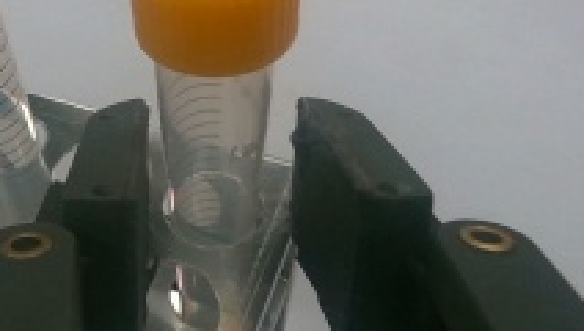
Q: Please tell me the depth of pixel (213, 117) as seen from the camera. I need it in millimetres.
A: 81 millimetres
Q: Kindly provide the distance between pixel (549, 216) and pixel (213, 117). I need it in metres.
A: 0.168 metres
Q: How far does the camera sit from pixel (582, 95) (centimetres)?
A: 26.6 centimetres
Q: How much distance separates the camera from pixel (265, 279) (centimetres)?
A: 10.2 centimetres
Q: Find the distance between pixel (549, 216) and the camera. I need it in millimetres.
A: 219 millimetres
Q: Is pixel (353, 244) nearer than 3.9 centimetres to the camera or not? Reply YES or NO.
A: NO
